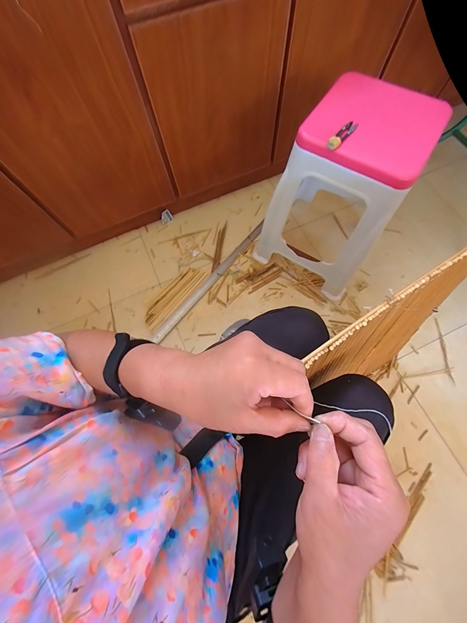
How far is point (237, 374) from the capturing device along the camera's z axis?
17.2 cm

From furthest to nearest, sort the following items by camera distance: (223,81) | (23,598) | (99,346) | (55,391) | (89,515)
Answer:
(223,81) → (99,346) → (55,391) → (89,515) → (23,598)

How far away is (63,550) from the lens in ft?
0.530

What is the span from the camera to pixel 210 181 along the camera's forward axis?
2.910 feet

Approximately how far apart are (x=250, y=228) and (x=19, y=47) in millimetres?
698

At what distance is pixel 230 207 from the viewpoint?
3.179 feet

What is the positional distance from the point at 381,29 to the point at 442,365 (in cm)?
99.9

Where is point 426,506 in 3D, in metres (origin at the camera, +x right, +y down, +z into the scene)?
(0.514, 0.520, 0.653)

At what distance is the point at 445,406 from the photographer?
2.422 ft

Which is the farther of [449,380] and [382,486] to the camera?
[449,380]

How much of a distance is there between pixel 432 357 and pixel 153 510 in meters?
0.890

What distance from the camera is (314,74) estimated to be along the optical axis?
2.385 ft

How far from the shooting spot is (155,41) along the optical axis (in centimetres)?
50.9

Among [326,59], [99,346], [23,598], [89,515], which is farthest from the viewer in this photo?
[326,59]

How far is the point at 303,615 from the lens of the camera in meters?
0.182

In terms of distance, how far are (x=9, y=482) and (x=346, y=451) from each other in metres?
0.251

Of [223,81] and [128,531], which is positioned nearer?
[128,531]

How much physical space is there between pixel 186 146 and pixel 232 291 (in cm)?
47.6

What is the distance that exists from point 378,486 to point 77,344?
328 millimetres

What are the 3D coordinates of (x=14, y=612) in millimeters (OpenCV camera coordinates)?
(-115, 157, 128)

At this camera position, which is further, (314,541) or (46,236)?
(46,236)

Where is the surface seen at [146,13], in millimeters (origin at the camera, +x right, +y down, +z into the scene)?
(-165, -563, 463)

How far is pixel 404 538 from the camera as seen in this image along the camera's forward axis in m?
0.651
